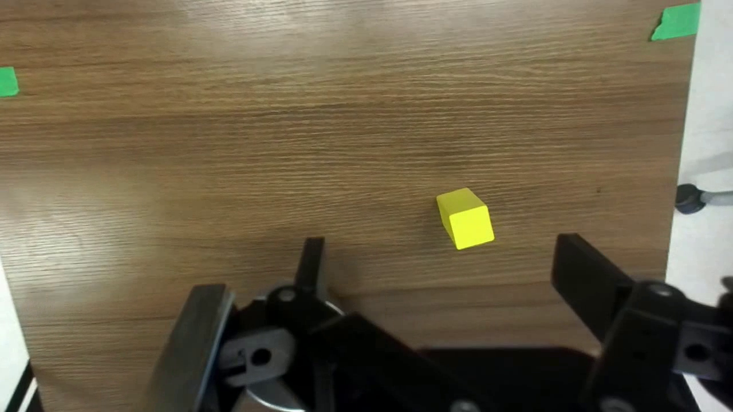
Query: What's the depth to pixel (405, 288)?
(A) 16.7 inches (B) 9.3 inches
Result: A
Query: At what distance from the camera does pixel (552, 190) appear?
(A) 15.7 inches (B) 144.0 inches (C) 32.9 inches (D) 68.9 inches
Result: A
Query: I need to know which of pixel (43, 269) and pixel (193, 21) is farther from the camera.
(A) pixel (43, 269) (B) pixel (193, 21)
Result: A
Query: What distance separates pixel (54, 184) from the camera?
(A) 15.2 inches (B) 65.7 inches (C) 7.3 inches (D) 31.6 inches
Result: A
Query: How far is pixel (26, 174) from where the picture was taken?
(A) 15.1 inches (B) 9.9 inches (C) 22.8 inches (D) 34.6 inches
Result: A
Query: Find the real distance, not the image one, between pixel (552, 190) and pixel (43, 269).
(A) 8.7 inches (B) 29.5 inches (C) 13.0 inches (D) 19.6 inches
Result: D
